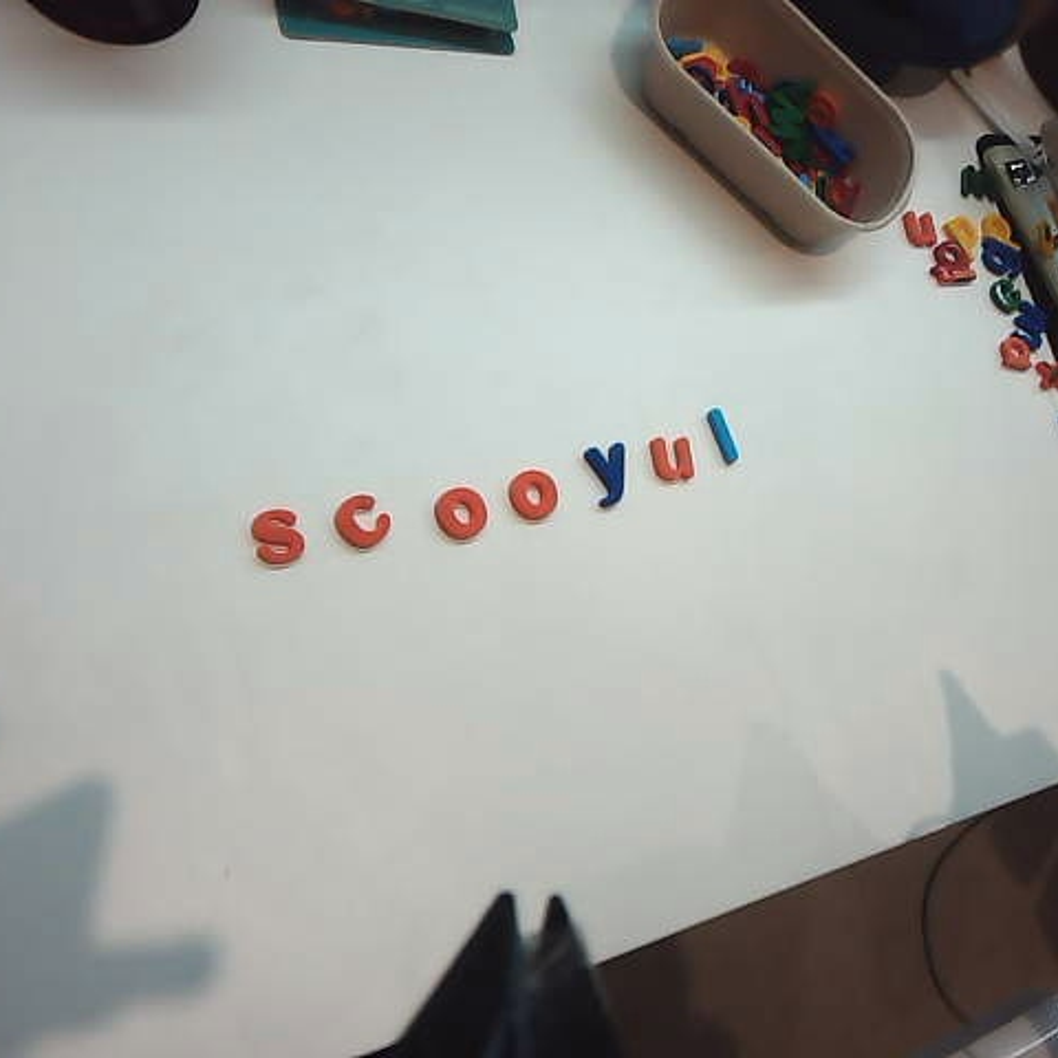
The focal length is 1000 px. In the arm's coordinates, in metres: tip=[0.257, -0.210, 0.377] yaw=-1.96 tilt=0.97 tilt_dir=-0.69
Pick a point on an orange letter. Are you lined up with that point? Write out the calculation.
Orange letter: pixel (281, 541)
Where the gripper would land if lowered vertically: (226, 940)
Error right in the image ≈ -0.007 m (as if seen from straight overhead; perspective puts the point's pixel right of the landing spot)
Error up in the image ≈ 0.162 m
Image right, in the arm's axes = (cos(yaw), sin(yaw)) = (cos(-1.96), sin(-1.96)) = (-0.379, -0.925)
Image up, in the arm's axes = (-sin(yaw), cos(yaw)) = (0.925, -0.379)
Move = error right × image right + error up × image up = -0.007 × (-0.379, -0.925) + 0.162 × (0.925, -0.379) = (0.153, -0.055) m
Goal = tip + move = (0.257, -0.210) + (0.153, -0.055) = (0.410, -0.265) m
Distance to move = √(0.153² + (-0.055)²) = 0.163 m
Lined up (within 0.02 m)? 0.163 ≥ 0.02, so no
